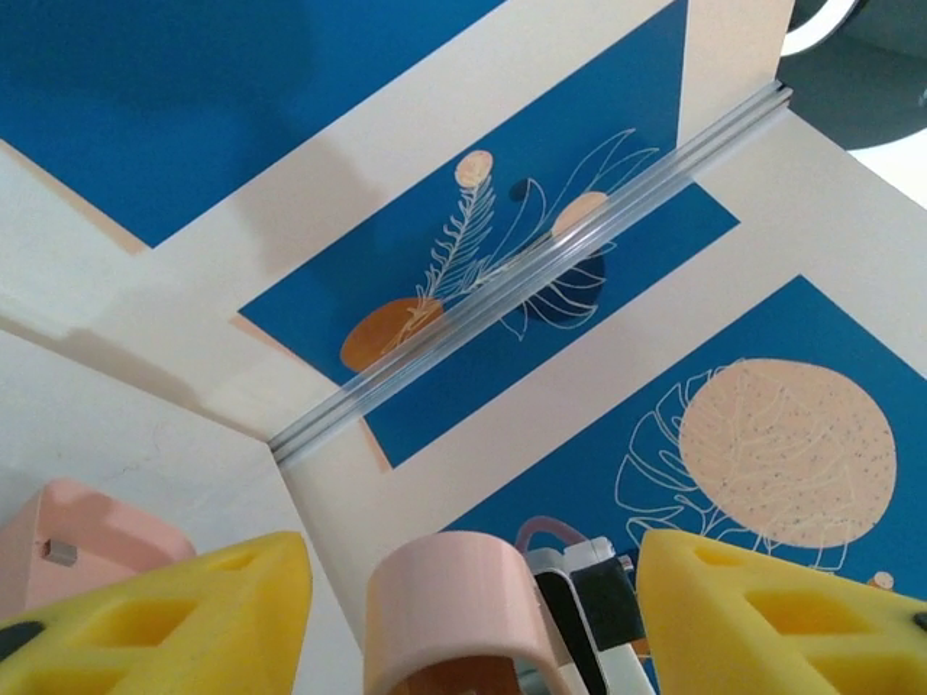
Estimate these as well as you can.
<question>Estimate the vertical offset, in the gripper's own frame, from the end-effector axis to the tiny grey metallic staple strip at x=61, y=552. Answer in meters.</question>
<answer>0.212 meters down</answer>
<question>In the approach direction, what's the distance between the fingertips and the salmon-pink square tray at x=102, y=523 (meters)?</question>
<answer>0.229 meters</answer>
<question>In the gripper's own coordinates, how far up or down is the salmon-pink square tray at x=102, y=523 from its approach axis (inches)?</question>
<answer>8.2 inches down</answer>
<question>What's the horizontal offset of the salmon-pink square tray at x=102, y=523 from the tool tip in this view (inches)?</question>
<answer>10.0 inches to the left</answer>
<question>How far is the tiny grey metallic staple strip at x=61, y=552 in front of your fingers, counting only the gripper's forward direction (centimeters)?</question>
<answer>20.6 centimeters</answer>
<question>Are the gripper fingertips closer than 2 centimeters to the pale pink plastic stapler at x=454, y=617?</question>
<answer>nope</answer>
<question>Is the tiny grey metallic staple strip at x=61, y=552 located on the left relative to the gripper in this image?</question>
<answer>yep</answer>
